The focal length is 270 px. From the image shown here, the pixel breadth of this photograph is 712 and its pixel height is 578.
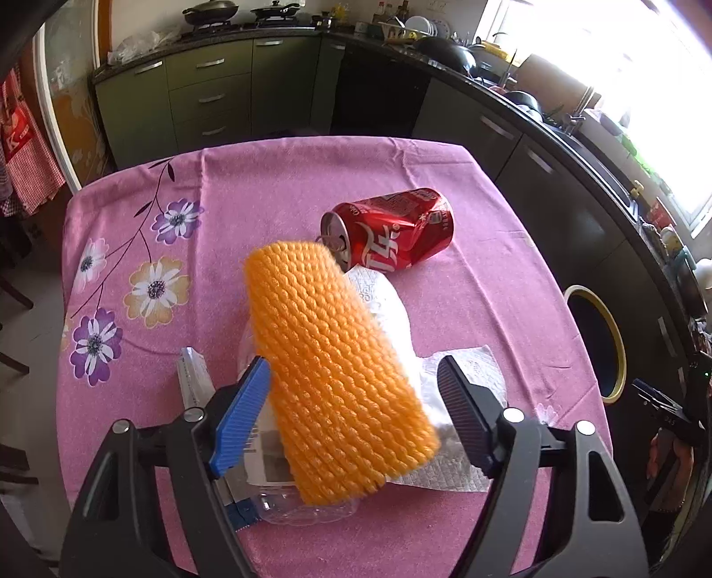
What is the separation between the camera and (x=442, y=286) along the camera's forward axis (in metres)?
0.253

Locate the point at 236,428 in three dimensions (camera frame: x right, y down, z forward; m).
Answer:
(-0.037, 0.043, 0.073)

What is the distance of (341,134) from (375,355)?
145.9 centimetres

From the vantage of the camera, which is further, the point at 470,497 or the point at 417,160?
the point at 417,160

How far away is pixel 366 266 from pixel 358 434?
0.431 ft

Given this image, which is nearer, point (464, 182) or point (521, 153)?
point (464, 182)

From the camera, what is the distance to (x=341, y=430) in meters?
0.098

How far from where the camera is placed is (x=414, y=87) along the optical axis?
0.784 metres

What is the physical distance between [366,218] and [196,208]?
187mm

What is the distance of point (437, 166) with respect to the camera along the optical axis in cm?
35.5

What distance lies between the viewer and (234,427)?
73mm

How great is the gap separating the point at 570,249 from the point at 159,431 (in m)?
0.849

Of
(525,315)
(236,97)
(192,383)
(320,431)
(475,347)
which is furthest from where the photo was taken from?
(236,97)

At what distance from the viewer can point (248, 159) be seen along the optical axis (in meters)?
0.280

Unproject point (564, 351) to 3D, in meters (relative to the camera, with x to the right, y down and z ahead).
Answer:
(0.244, 0.070, 0.242)

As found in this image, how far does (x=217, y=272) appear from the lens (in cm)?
21.6

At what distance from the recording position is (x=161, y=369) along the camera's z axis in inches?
6.48

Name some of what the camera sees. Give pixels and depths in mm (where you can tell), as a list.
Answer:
- clear wrapper (192, 378)
- dented red cola can (391, 231): 198 mm
- pink flowered cloth (267, 187): 281 mm
- crushed clear plastic bottle (303, 507)
- orange foam net sleeve (334, 365)
- white paper towel (471, 383)
